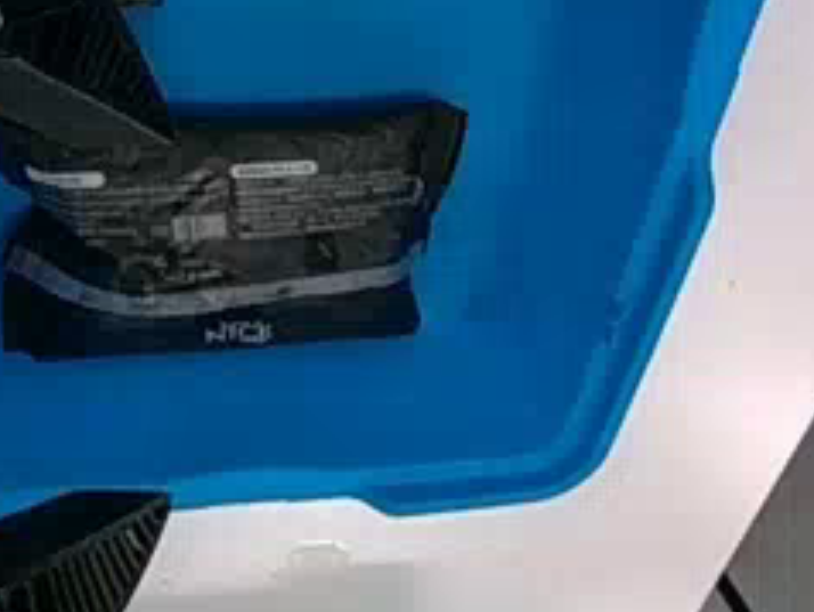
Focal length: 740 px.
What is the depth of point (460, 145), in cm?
23.3
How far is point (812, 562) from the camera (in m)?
2.122
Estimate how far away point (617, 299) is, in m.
0.221
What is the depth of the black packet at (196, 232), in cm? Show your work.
Real span ≈ 12.6 cm
Edge pixels: (15, 238), (429, 225)
Span in pixels = √((429 − 15)² + (238 − 225)²) = 414 px
Depth = focal length × real span ÷ span in pixels = 740 × 12.6 ÷ 414 = 22.5 cm
